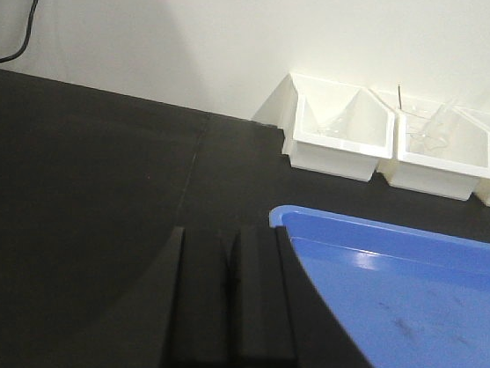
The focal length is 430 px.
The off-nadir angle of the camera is 64°.
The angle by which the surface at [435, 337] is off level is 2°.
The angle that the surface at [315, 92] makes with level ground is 83°.
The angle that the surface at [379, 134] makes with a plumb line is 11°.
